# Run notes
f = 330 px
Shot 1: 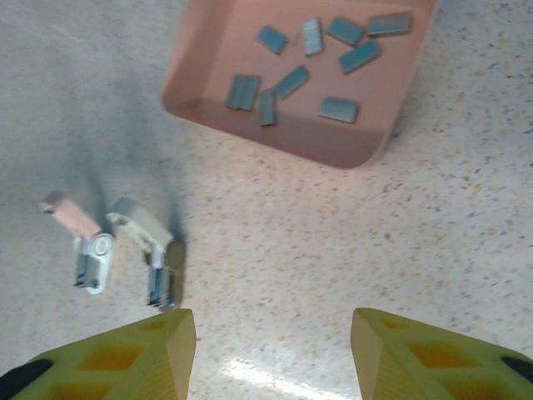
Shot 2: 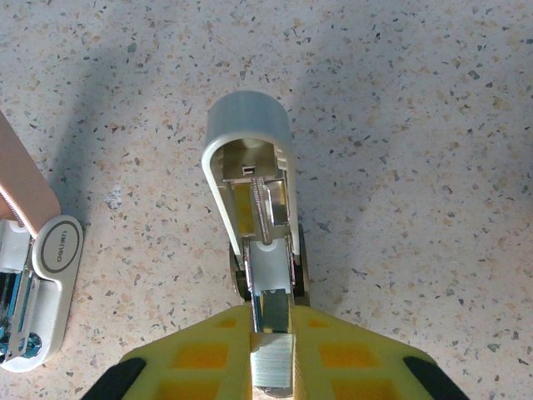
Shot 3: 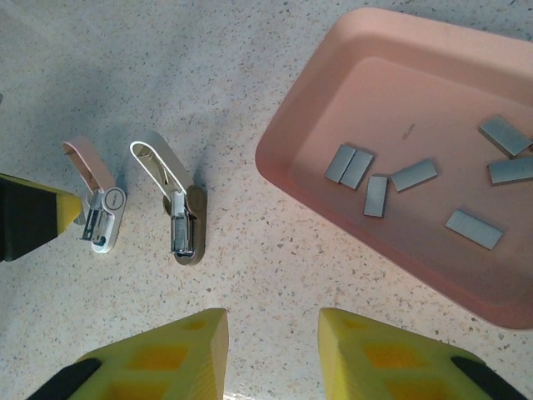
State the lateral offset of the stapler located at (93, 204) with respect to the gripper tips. It's 17.2 centimeters to the left.
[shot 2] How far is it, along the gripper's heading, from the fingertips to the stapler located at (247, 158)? Around 1.1 centimeters to go.
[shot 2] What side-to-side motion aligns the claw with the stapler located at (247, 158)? 0.7 centimeters to the left.
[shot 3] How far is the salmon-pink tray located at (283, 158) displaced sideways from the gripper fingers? 1.0 centimeters to the right or so.
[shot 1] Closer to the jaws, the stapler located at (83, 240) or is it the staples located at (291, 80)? Looks like the staples.
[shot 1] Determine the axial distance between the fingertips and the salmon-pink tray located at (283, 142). 18.2 centimeters more.
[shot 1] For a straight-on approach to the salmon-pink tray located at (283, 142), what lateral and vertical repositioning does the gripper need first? Slide 1.0 centimeters to the right and 0.2 centimeters up.
